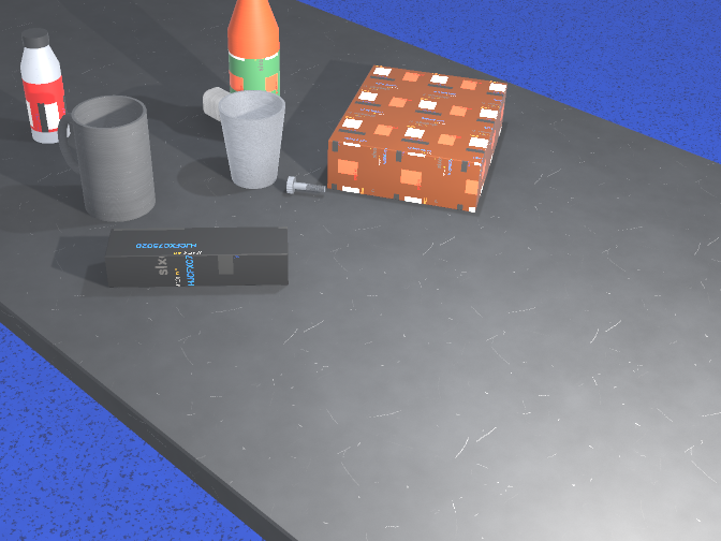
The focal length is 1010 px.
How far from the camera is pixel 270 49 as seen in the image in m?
1.17

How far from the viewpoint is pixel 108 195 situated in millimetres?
1070

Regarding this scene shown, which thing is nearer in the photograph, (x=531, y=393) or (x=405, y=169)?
(x=531, y=393)

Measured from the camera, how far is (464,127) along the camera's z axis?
1156mm

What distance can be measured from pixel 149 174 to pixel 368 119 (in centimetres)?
25.8

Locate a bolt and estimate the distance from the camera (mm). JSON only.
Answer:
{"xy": [302, 186], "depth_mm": 1139}

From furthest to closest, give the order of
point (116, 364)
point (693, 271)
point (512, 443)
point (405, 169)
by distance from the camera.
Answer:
point (405, 169)
point (693, 271)
point (116, 364)
point (512, 443)

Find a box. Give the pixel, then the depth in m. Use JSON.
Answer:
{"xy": [417, 137], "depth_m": 1.133}

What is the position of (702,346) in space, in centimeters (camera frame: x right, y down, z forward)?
(31.9, 7.1, 95.3)

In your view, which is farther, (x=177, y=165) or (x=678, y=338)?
(x=177, y=165)

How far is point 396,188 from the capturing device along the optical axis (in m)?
1.14

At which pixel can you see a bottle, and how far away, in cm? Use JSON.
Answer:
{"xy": [42, 86], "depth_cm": 117.9}

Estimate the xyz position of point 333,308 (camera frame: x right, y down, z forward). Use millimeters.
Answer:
(-27, 37, 980)

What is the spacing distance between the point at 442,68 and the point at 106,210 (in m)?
0.57

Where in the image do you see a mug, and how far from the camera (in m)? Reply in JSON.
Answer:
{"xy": [111, 157], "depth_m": 1.043}

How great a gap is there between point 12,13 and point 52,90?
43.7cm

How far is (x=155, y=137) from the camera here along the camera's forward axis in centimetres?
124.3

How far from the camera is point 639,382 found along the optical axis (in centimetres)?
90.9

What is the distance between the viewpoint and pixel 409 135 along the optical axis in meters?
1.14

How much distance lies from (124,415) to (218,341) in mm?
112

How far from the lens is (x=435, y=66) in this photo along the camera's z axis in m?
1.44
